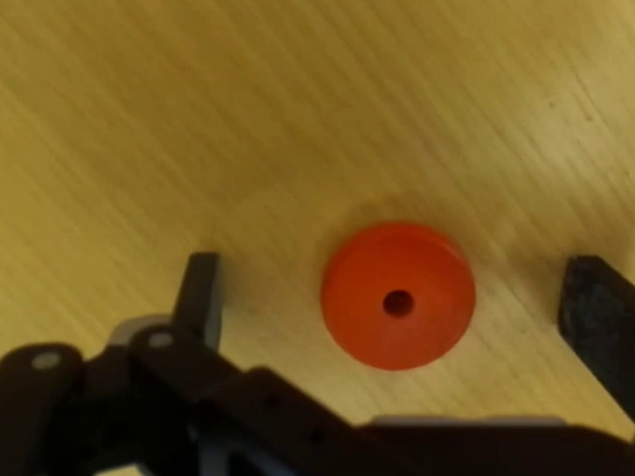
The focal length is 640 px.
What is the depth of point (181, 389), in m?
0.101
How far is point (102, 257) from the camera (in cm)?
16.3
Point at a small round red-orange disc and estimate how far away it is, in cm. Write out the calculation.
Pixel: (399, 283)
Opposite edges: (321, 296), (474, 296)
Apparent span = 474 - 321 = 153 px
Physical span ≈ 3.6 cm
Depth = focal length × physical span / apparent span = 640 × 3.6 / 153 = 15.1 cm
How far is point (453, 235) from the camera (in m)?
0.158
